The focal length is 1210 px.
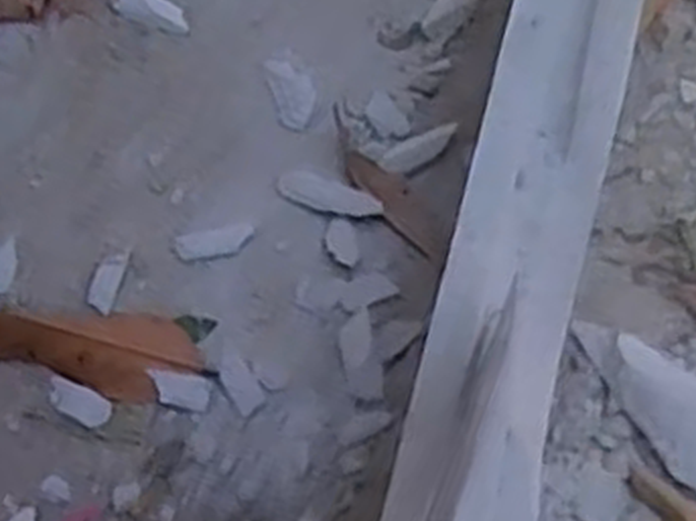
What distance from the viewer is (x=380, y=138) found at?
911mm

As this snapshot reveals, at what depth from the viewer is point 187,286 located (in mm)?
845

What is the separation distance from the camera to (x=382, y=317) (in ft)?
2.78

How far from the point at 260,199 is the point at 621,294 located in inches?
10.45

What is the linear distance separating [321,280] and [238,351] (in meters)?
0.08

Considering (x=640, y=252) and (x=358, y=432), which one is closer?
(x=358, y=432)

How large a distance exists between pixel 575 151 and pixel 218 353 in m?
0.27

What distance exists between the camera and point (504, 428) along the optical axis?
61.7 centimetres

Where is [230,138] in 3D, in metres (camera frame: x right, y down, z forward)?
(-0.088, -0.090, 0.908)

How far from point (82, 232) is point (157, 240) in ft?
0.18

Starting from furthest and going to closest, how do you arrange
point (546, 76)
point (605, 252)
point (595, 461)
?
point (605, 252), point (595, 461), point (546, 76)

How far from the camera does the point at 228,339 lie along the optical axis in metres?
0.83

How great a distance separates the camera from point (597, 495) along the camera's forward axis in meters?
0.80

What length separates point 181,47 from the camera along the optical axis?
955mm

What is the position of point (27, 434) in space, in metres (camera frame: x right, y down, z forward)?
(-0.216, 0.117, 0.793)

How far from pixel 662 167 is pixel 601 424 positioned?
0.22 m

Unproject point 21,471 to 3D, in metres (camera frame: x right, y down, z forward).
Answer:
(-0.217, 0.140, 0.779)

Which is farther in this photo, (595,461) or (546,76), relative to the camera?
(595,461)

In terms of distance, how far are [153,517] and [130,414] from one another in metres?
0.07

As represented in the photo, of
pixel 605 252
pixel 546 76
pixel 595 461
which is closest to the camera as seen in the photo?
pixel 546 76

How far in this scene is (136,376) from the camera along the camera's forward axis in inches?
31.46

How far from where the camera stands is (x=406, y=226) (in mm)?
878
